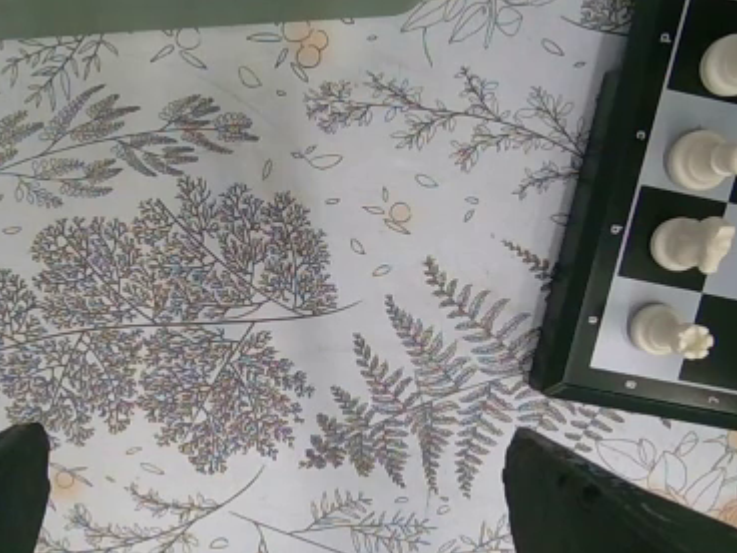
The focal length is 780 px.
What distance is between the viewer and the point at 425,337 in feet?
0.95

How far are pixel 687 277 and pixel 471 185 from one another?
81 mm

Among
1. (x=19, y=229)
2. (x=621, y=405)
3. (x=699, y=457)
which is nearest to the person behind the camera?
(x=19, y=229)

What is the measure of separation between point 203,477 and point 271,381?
45mm

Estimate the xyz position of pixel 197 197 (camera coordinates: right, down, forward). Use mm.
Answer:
(-61, -28, 273)

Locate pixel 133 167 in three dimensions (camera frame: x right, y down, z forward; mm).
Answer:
(-82, -38, 269)

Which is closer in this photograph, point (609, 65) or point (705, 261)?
point (705, 261)

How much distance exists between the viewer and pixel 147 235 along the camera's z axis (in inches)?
10.72

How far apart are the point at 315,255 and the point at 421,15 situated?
0.294ft

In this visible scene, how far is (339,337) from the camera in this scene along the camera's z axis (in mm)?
286

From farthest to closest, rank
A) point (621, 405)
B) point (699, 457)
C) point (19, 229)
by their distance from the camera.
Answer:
1. point (699, 457)
2. point (621, 405)
3. point (19, 229)

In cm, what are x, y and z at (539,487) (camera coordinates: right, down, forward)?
(2.8, 3.5, 12.9)

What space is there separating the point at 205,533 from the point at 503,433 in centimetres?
12.0

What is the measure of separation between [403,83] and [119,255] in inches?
4.58

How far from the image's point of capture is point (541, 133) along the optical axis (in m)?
0.29

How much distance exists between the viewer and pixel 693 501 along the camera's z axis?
312 mm

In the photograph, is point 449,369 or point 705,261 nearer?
point 705,261

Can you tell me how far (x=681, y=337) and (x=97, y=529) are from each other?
8.68 inches

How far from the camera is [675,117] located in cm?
27.7

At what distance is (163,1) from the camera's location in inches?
8.93

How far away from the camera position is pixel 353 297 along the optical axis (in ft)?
0.94

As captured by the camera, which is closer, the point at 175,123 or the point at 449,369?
the point at 175,123

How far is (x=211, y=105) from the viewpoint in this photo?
0.890 ft
